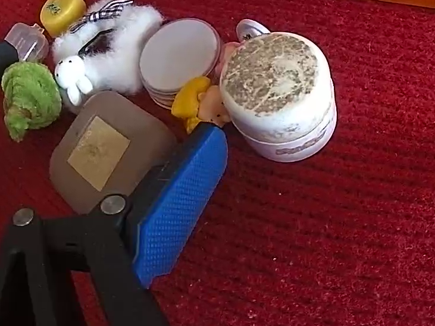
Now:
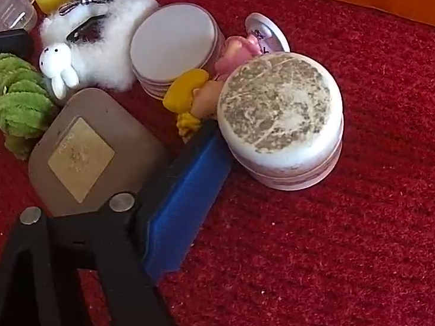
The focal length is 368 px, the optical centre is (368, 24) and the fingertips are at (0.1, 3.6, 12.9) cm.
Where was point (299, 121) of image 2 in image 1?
[292, 85]
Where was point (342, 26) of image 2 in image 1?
[328, 14]
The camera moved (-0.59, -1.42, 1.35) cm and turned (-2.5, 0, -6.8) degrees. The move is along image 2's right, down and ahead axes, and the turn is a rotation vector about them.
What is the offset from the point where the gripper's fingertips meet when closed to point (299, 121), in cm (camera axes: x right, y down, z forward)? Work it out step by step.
In image 1: (292, 85)
Lens distortion: small
Corrected for the turn = (292, 85) rotated by (2.5, 0, 6.8) degrees = (287, 59)
Shift in y = 59 − 121 = -62 px
Pixels from centre = 59 − 24 = 35 px
Depth = (focal length × move down − pixels from centre × move ahead) ÷ shift = (368 × (-1.42) − 35 × 1.35) ÷ (-62) = (-522.56 − 47.25) ÷ (-62) = -569.81 ÷ (-62) = 9.2 cm
Right of the camera = (x − centre x) × depth ÷ focal length = (299 − 368) × 9.2 ÷ 368 = -1.7 cm
Down from the camera = (y − centre y) × depth ÷ focal length = (121 − 24) × 9.2 ÷ 368 = 2.4 cm
From the fingertips = (right, down, depth) − fingertips = (-1.7, 2.4, 9.2) − (0.1, 3.6, 12.9) = (-1.8, -1.2, -3.7) cm
Is that point where the fingertips would close? no
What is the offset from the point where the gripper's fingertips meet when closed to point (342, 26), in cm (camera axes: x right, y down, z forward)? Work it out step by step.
In image 1: (328, 14)
Lens distortion: small
Corrected for the turn = (328, 14) rotated by (2.5, 0, 6.8) degrees = (330, -7)
Shift in y = -7 − 26 = -33 px
Pixels from centre = -7 − 24 = -31 px
Depth = (focal length × move down − pixels from centre × move ahead) ÷ shift = (368 × (-1.42) − (-31) × 1.35) ÷ (-33) = (-522.56 − (-41.85)) ÷ (-33) = -480.71 ÷ (-33) = 14.6 cm
Right of the camera = (x − centre x) × depth ÷ focal length = (342 − 368) × 14.6 ÷ 368 = -1.0 cm
Down from the camera = (y − centre y) × depth ÷ focal length = (26 − 24) × 14.6 ÷ 368 = 0.1 cm
From the fingertips = (right, down, depth) − fingertips = (-1.0, 0.1, 14.6) − (0.1, 3.6, 12.9) = (-1.1, -3.5, 1.7) cm
Is that point where the fingertips would close? no
